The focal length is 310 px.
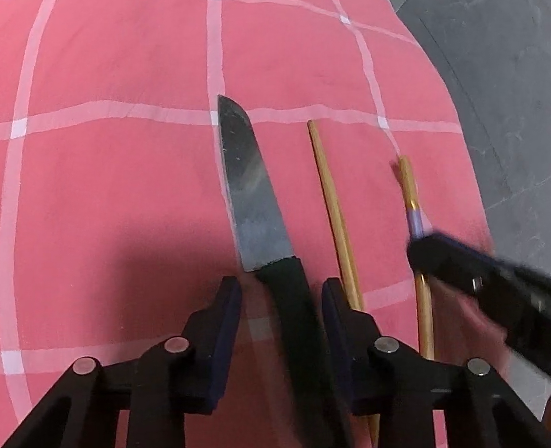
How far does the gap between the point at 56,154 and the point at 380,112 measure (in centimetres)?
18.6

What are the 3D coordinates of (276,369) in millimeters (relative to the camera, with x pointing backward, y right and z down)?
(-121, 0, 61)

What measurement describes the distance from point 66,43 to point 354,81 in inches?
7.01

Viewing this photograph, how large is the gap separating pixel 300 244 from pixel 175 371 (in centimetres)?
8.2

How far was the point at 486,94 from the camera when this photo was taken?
1.669ft

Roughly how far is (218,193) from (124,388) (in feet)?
0.29

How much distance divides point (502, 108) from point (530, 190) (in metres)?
0.18

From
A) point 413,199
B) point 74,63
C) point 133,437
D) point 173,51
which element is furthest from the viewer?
point 413,199

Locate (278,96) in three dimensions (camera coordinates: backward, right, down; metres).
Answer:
(-0.161, 0.001, -0.069)

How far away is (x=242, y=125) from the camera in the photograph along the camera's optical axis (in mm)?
148

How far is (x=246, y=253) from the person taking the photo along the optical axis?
0.429ft

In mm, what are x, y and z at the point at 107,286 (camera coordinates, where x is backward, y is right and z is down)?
(-107, -66, 25)

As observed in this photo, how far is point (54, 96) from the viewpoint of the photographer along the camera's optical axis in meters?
0.11

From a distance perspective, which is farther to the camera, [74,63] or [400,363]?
[74,63]

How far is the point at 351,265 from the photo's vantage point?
0.472ft

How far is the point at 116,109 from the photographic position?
0.12m

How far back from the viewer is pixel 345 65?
0.19m

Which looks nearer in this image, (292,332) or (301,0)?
(292,332)

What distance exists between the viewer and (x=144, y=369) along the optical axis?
7.1cm

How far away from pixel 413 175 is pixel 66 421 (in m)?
0.20

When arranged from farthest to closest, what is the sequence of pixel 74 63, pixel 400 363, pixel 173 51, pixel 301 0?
pixel 301 0
pixel 173 51
pixel 74 63
pixel 400 363

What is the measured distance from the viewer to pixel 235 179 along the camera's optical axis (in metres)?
0.14

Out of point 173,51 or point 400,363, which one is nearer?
point 400,363
